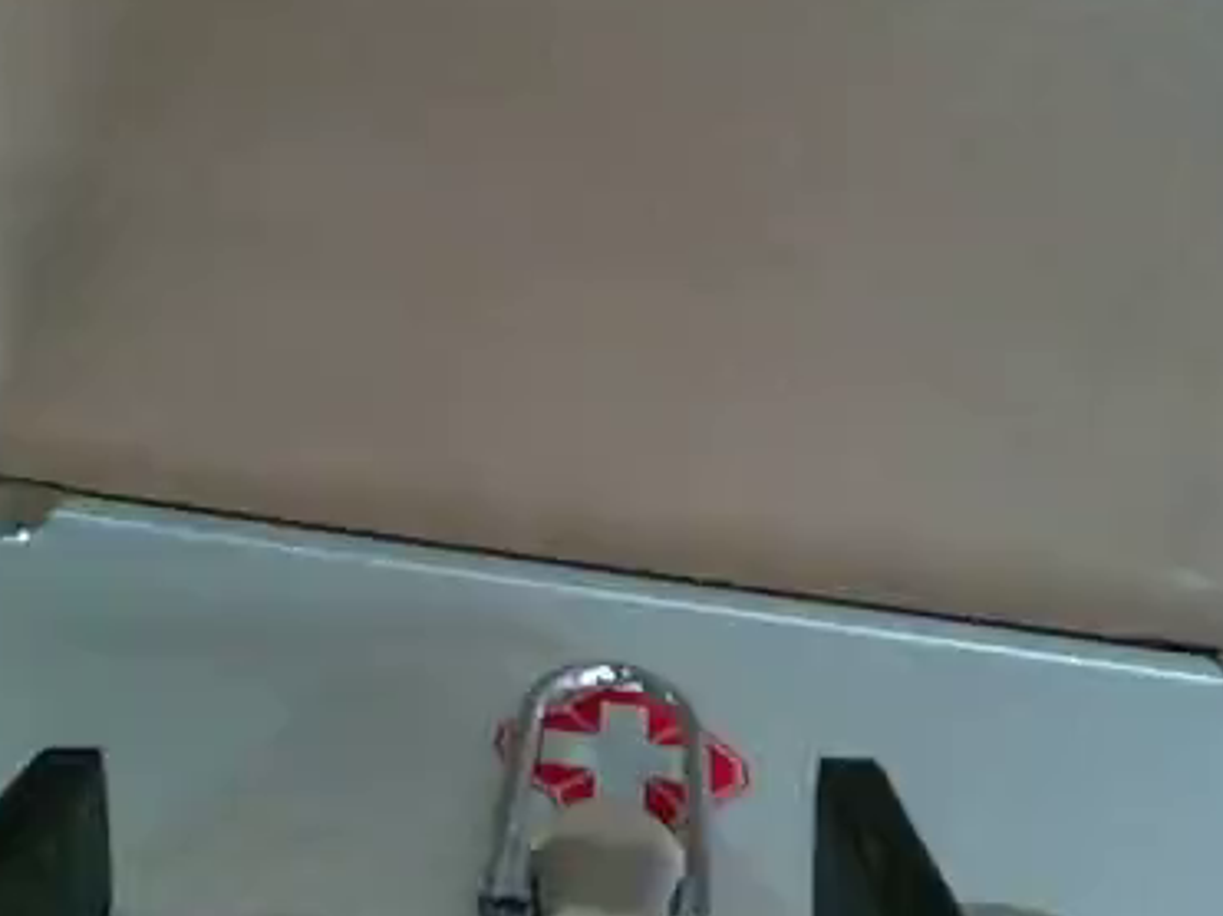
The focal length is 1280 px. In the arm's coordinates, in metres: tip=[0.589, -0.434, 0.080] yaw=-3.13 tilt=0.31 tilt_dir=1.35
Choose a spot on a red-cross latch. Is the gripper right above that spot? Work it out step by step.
Red-cross latch: pixel (601, 799)
Where the gripper would land: (529, 470)
Error right in the picture ~ 0.016 m
Error up in the picture ~ -0.008 m
Picture right, in the arm's axes = (cos(yaw), sin(yaw)) = (cos(-3.13), sin(-3.13)) = (-1.000, -0.012)
Picture up, in the arm's axes = (-sin(yaw), cos(yaw)) = (0.012, -1.000)
Move = error right * picture right + error up * picture up = 0.016 * (-1.000, -0.012) + (-0.008) * (0.012, -1.000) = (-0.016, 0.008) m
Goal = tip + move = (0.589, -0.434) + (-0.016, 0.008) = (0.573, -0.426) m
Length of the move = sqrt((-0.016)**2 + 0.008**2) = 0.018 m
Lined up (within 0.02 m)? 0.018 < 0.02, so yes
